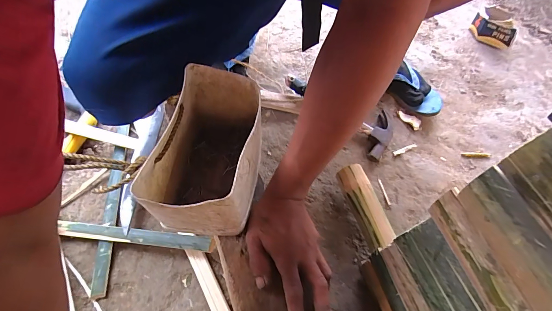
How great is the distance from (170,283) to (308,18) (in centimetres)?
44.9

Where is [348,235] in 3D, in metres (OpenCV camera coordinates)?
(0.128, 0.141, 0.528)

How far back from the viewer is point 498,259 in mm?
200

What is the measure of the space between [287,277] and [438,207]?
0.18 metres

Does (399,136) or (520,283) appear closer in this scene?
(520,283)

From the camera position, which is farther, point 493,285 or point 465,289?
point 465,289

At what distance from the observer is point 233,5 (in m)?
0.38

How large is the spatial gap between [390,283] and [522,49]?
824mm

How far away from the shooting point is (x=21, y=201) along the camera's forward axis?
0.19 m

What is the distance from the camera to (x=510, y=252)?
0.19 m

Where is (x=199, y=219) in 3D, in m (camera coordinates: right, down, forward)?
(-0.084, 0.070, 0.328)

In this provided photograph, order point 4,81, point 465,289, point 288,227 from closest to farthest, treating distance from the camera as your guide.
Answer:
point 4,81
point 465,289
point 288,227

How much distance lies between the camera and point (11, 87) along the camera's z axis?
16.7 centimetres

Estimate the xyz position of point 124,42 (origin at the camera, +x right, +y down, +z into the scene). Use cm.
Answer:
(-17.3, -12.9, 34.3)

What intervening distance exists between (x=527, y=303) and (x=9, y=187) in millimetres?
329

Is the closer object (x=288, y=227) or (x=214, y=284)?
(x=288, y=227)

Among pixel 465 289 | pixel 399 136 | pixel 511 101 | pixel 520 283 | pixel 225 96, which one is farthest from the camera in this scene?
pixel 511 101

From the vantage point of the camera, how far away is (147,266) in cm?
47.3

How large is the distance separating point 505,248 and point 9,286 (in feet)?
1.12

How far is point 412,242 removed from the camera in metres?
0.30

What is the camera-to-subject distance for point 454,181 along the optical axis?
59.4 centimetres

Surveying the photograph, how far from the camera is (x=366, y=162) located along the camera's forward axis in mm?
613

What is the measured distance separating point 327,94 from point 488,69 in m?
0.72
